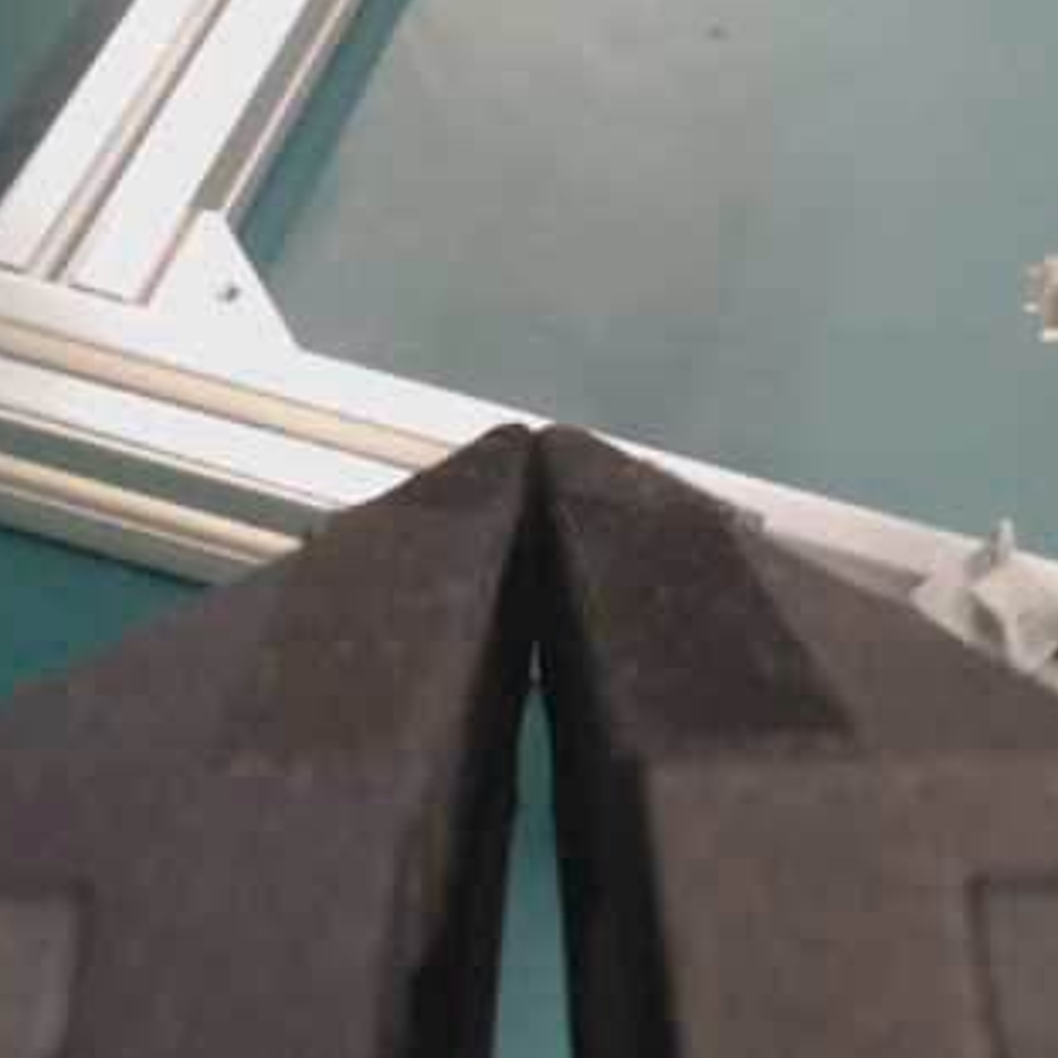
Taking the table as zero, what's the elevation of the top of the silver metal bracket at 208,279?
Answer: 1.8 cm.
